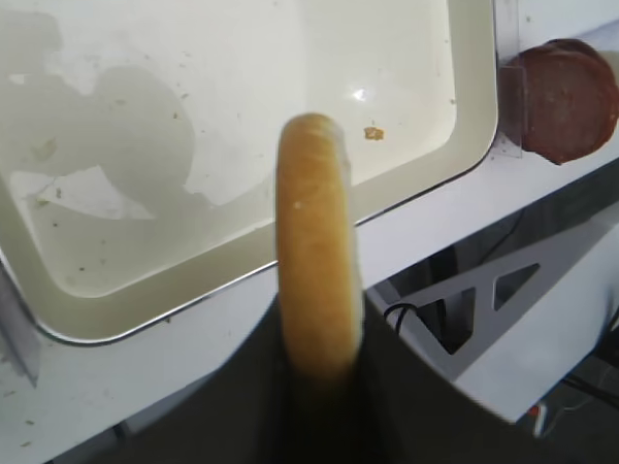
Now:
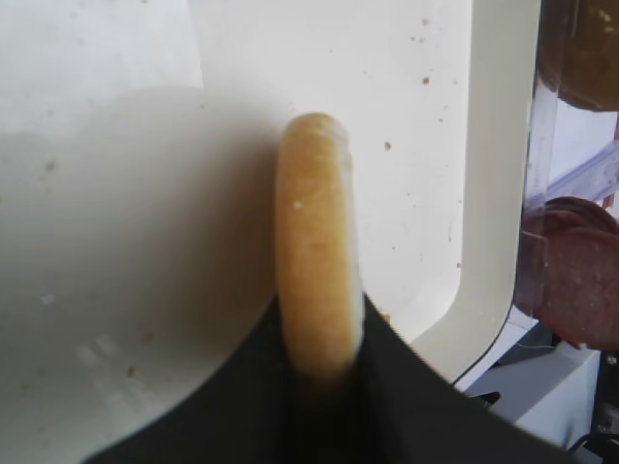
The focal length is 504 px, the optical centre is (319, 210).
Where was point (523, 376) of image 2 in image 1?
[562, 246]
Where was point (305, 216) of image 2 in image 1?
moved
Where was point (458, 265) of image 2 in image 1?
[452, 101]
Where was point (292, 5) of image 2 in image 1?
out of view
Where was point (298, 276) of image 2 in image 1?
moved
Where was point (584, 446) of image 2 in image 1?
out of view
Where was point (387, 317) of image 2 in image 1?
[383, 132]
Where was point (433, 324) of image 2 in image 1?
[432, 151]
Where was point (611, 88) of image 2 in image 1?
out of view
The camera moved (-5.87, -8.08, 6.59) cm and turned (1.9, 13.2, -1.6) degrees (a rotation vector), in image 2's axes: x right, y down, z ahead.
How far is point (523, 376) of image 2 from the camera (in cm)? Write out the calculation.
Match in image 1: (562, 246)
Lens distortion: small
Corrected for the turn = (562, 246) rotated by (-1.9, -13.2, 1.6) degrees = (430, 264)
Shift in y = 264 - 376 = -112 px
Pixels from centre = 264 - 210 = 54 px
Depth = (focal length * move down - pixels from centre * move ahead) / shift = (504 * (-8.08) - 54 * 6.59) / (-112) = (-4072.32 - 355.86) / (-112) = -4428.18 / (-112) = 39.5 cm
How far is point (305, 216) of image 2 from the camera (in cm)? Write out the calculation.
Match in image 1: it moved, so can't triangulate
Depth by eye ~ 8.8 cm
